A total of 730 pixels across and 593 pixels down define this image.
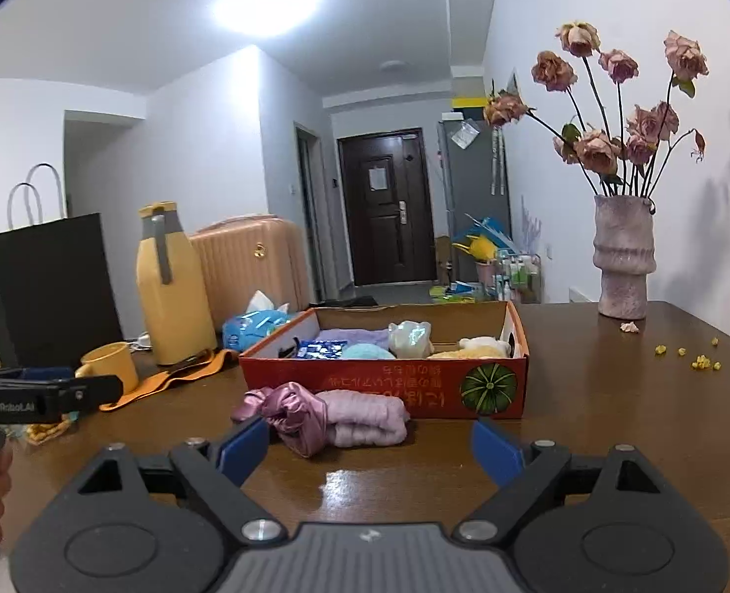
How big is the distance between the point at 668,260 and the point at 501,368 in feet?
2.36

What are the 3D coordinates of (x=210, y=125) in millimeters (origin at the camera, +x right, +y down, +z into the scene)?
(-1388, -1580, 2876)

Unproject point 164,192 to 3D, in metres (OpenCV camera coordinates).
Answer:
(-1.930, -1.052, 3.095)

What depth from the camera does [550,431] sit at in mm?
314

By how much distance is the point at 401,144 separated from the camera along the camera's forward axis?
4.72 metres

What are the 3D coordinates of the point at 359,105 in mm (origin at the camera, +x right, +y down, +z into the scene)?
(-92, -2676, 4630)

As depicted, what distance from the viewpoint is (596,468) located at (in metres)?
0.07

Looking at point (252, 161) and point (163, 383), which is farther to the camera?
point (252, 161)

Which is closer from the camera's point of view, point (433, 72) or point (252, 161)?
point (252, 161)

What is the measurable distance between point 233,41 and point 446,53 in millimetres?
2164

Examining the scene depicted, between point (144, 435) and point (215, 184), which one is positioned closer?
point (144, 435)

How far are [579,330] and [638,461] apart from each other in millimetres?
594

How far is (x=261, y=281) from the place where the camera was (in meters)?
0.74

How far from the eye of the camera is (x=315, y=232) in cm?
416.6

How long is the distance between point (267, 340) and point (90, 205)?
4342 millimetres

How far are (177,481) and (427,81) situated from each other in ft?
16.59

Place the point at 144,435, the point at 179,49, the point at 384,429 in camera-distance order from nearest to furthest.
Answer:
the point at 384,429
the point at 144,435
the point at 179,49

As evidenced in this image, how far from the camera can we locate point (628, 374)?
0.39 meters

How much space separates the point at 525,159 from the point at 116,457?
8.545ft

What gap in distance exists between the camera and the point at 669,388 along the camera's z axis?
1.083 ft

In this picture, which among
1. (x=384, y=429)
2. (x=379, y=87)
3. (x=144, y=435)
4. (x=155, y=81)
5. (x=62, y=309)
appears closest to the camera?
(x=384, y=429)

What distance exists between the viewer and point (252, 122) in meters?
2.81

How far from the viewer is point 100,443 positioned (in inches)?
14.40
